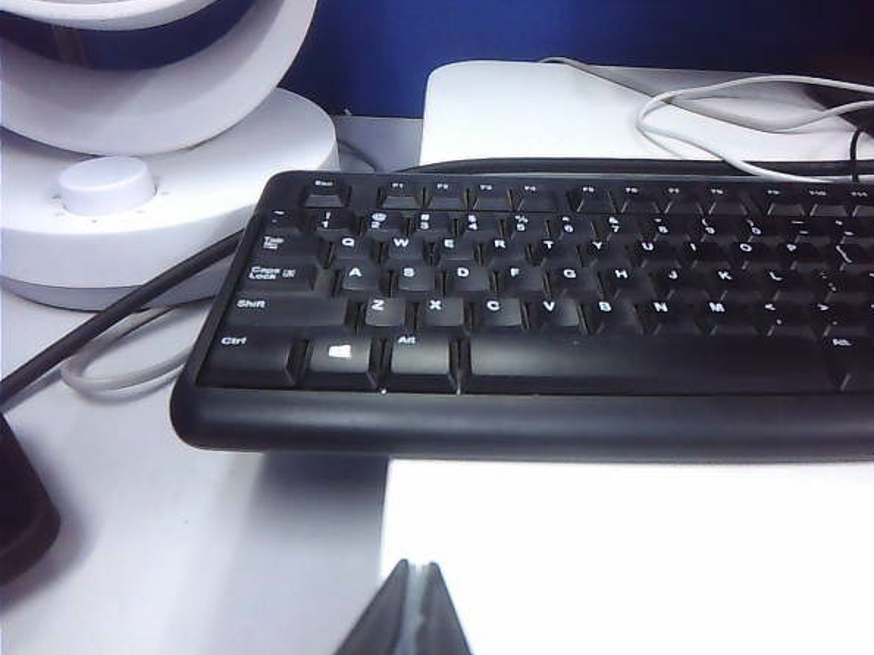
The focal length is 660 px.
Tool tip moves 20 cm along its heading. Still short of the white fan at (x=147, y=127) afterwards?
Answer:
yes
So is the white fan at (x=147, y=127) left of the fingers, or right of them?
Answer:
left
